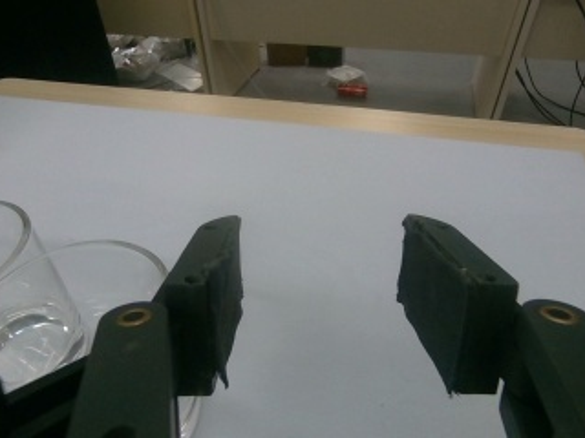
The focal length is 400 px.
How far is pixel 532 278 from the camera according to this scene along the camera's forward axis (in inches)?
9.83

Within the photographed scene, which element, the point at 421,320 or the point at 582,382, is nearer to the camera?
the point at 582,382

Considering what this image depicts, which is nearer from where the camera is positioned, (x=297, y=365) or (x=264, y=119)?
(x=297, y=365)

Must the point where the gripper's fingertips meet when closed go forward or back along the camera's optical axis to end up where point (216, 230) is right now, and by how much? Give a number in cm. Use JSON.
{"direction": "back", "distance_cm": 1.8}

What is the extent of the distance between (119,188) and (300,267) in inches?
7.03

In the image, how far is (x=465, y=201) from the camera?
0.30 meters

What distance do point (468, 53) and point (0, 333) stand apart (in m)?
1.64

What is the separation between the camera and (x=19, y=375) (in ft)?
0.63

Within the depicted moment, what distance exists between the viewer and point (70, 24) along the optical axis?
4.340 feet

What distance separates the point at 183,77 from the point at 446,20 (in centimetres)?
129.2

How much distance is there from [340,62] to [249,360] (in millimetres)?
2272

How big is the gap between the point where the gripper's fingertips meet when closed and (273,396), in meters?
0.12

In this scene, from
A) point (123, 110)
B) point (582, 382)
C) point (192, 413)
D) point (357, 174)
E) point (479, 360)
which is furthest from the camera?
point (123, 110)

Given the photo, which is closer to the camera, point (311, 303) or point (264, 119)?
point (311, 303)

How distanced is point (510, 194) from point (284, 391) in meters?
0.23

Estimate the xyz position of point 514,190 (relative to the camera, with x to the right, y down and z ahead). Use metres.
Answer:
(0.174, -0.022, 0.312)

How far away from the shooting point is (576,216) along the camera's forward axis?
0.949ft

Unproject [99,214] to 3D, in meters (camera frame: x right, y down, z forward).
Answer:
(-0.152, -0.004, 0.311)

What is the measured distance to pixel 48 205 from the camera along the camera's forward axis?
32.3 cm

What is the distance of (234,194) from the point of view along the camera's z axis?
1.061 ft

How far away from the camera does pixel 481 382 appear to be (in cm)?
7.5

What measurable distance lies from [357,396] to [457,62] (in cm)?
243.4

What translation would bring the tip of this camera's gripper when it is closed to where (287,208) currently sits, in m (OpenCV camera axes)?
(-0.011, -0.014, 0.194)

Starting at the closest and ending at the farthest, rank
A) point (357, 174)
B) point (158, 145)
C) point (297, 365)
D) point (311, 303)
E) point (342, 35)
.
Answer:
1. point (297, 365)
2. point (311, 303)
3. point (357, 174)
4. point (158, 145)
5. point (342, 35)

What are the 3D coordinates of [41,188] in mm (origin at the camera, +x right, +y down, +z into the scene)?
(-219, -26, 341)

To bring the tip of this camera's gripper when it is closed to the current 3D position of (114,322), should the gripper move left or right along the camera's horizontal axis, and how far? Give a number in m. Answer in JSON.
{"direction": "left", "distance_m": 0.037}

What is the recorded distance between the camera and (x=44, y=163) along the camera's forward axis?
37.0 cm
